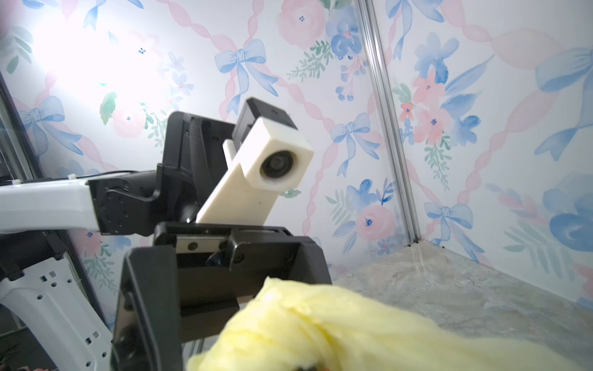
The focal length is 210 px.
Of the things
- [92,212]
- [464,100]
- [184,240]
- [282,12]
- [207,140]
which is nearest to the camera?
[184,240]

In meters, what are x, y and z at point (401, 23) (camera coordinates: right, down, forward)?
(0.308, -0.395, 0.542)

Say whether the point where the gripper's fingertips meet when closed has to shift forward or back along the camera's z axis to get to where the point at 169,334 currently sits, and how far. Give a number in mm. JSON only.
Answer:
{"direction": "back", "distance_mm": 19}

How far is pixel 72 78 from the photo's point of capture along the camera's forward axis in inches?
20.66

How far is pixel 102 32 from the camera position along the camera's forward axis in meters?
0.525

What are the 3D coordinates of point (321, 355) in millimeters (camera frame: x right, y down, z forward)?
(11, 46, 61)

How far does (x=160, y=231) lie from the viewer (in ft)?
0.381

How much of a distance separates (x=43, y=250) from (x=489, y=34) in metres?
0.814

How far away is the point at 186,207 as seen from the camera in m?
0.191

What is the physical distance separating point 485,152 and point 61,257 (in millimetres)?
806

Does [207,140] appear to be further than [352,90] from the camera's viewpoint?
No

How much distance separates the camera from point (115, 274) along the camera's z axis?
23.28 inches

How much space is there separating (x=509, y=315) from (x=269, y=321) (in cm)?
53.5

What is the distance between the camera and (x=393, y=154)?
2.211 ft

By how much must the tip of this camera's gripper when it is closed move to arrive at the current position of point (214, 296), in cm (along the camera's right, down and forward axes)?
(-4.6, 1.7, 4.2)

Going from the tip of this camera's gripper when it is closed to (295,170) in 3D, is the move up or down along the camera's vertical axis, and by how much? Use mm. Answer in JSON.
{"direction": "up", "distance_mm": 59}

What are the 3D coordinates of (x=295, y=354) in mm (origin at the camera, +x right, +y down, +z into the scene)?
(4, 46, 61)

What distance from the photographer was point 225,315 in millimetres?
137

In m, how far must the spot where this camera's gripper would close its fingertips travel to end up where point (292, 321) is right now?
0.025

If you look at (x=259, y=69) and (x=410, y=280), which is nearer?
(x=410, y=280)

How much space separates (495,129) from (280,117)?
1.749 feet

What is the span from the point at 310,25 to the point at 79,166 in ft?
2.394

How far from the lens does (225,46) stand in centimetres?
57.0

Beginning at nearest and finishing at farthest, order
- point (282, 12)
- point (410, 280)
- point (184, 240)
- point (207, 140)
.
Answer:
point (184, 240), point (207, 140), point (410, 280), point (282, 12)

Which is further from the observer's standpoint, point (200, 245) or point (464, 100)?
point (464, 100)

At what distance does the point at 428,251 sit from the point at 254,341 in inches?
27.26

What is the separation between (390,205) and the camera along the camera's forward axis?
0.705 metres
